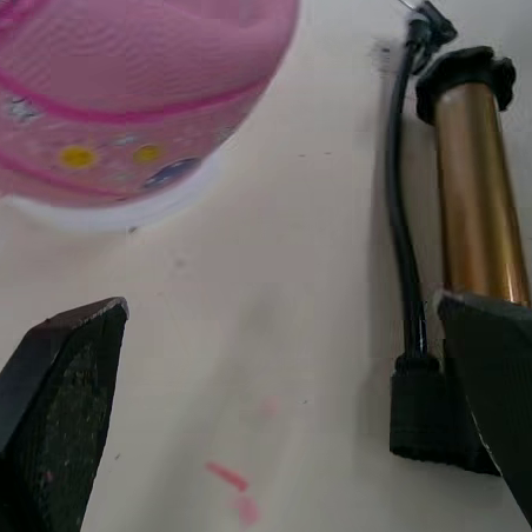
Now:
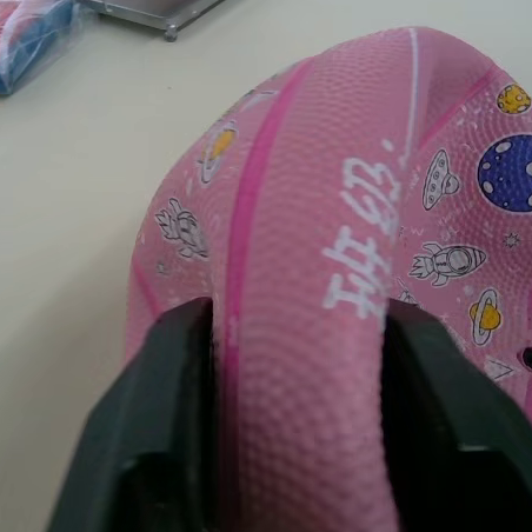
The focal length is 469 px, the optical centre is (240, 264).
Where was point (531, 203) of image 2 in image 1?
out of view
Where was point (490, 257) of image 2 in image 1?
out of view
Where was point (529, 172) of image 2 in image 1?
out of view
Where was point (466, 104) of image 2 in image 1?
out of view
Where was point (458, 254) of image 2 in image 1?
out of view
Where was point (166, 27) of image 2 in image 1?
out of view
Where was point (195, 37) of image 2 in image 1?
out of view
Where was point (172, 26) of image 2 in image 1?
out of view
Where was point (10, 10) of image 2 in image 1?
out of view
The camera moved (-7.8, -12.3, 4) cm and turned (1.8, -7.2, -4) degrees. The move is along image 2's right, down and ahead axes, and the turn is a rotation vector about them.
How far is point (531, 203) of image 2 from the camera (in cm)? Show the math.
Match in image 1: out of view, so can't triangulate
Depth ≈ 13.0 cm
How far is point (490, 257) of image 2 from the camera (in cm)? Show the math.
Match in image 1: out of view, so can't triangulate
Depth ≈ 13.6 cm
